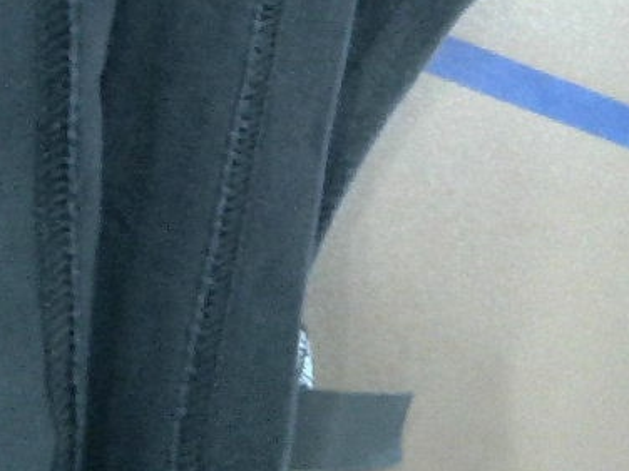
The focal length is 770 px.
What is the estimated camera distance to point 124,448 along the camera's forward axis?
0.142 m

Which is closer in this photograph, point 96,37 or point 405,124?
point 96,37

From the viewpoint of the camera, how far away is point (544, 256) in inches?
7.18

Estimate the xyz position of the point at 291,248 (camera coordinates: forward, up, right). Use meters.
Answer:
(0.153, -0.002, -0.005)

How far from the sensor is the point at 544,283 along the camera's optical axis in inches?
7.16

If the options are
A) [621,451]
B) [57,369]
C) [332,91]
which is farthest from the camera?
[621,451]

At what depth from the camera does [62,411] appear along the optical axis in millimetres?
141

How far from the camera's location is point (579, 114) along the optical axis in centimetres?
18.7

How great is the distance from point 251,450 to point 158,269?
3.8 cm

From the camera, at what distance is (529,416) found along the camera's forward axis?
0.179m

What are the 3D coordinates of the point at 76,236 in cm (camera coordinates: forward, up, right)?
(14.3, 0.0, -4.5)

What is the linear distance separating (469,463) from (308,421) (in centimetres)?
4.4

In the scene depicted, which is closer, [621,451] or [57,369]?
[57,369]

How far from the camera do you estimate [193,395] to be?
14.2cm

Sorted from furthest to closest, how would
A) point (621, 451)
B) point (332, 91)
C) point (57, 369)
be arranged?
point (621, 451) > point (332, 91) > point (57, 369)

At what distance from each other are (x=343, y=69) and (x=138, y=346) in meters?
0.071

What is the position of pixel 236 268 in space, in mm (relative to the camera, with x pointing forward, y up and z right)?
(148, -6, -15)

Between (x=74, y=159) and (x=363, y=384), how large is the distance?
7.7cm

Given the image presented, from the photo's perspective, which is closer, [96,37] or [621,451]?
[96,37]

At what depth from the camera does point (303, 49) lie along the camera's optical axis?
15.9cm

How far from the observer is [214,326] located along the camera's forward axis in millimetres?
145

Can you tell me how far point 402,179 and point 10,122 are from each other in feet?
0.275

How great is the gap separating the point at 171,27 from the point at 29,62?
29 millimetres
